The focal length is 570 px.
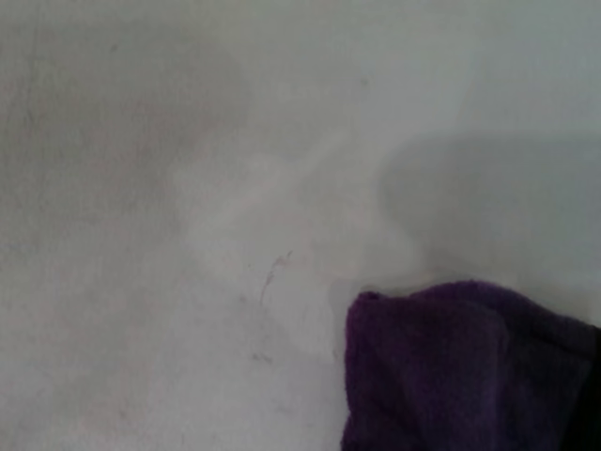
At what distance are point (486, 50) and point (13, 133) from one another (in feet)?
0.710

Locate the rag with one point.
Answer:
[451,371]

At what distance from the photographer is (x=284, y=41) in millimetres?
256

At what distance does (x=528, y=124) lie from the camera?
0.913 ft

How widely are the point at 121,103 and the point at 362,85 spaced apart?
106 millimetres

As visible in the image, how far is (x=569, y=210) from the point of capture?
0.898ft

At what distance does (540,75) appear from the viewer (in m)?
0.288

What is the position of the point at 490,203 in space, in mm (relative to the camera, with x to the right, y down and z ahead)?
(85, -11, 265)

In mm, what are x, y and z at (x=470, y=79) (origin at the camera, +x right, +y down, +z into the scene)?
(77, -70, 270)

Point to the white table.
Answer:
[188, 235]

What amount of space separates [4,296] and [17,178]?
0.155 feet

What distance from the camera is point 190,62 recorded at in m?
0.248

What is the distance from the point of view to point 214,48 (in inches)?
9.88

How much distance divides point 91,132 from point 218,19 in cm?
7.5

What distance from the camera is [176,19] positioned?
0.251 meters

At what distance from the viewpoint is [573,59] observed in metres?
0.291
